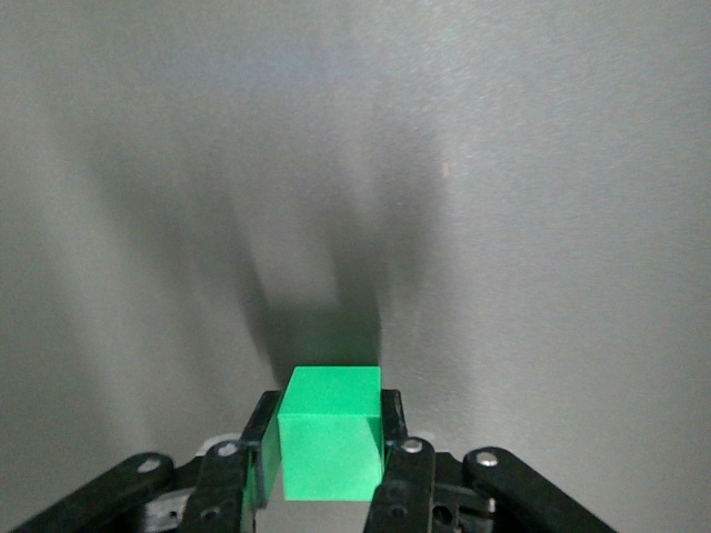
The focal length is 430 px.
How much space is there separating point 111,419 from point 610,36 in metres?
0.240

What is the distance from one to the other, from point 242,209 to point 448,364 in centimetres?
10.0

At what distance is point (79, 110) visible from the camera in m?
0.153

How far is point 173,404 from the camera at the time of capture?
181 mm

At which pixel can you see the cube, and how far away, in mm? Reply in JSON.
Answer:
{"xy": [328, 433], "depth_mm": 143}

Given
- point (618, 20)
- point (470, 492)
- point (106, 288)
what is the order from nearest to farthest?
point (470, 492), point (618, 20), point (106, 288)

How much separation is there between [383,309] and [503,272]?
4.7 centimetres

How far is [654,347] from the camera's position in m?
0.165

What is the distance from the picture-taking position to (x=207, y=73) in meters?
0.149

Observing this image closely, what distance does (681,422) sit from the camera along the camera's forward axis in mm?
172

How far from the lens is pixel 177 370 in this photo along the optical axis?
0.177 meters

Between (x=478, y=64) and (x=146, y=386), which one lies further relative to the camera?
(x=146, y=386)

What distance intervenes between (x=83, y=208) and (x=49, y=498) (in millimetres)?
138

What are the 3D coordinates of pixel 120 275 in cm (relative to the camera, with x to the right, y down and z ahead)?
(-9.4, 0.2, 16.8)

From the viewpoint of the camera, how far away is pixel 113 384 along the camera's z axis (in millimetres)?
180

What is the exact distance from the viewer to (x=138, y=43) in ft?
0.483

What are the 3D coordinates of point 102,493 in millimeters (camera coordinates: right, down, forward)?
(-59, 52, 99)

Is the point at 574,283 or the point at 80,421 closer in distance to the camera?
the point at 574,283
